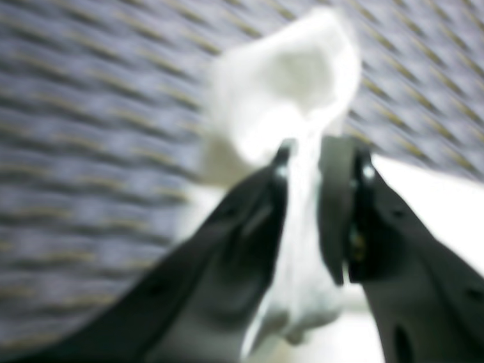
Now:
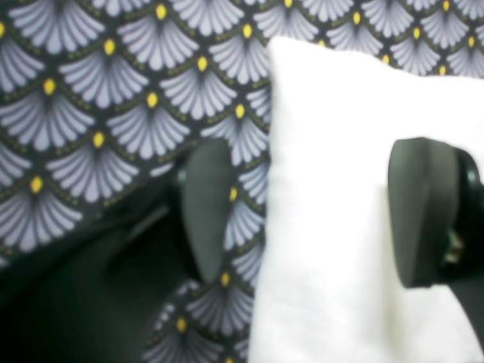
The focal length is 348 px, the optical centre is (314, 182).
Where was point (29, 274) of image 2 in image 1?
on the gripper
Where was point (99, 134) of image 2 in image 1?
hidden
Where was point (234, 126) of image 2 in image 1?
hidden
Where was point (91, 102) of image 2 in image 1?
hidden
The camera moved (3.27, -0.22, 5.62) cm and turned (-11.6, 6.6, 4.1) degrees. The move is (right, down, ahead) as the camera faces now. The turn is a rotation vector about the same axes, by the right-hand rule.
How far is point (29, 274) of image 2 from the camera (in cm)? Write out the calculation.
Match in image 1: it moves with the camera, so can't triangulate
Depth by eye ≈ 5.5 cm
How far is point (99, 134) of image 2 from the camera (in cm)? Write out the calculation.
Match in image 1: hidden, so can't triangulate
Depth by eye ≈ 14.6 cm
